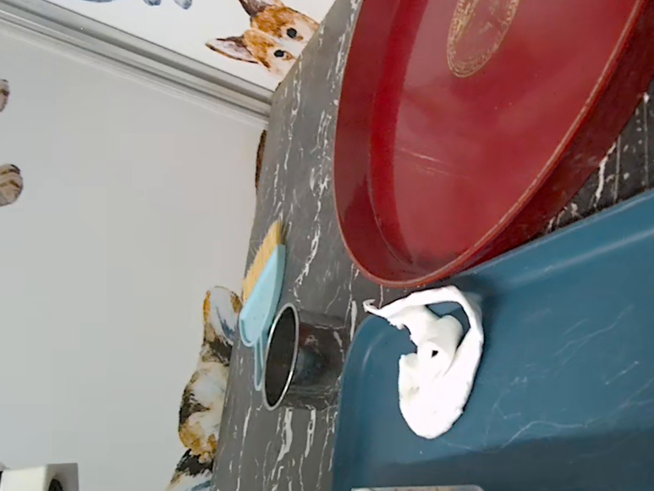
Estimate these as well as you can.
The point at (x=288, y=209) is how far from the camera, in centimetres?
64
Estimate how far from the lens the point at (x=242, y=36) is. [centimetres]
79
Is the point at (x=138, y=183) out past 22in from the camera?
Yes
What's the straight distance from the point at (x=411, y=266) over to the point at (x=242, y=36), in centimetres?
55
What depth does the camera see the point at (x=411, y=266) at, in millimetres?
325
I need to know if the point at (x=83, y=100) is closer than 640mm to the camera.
No
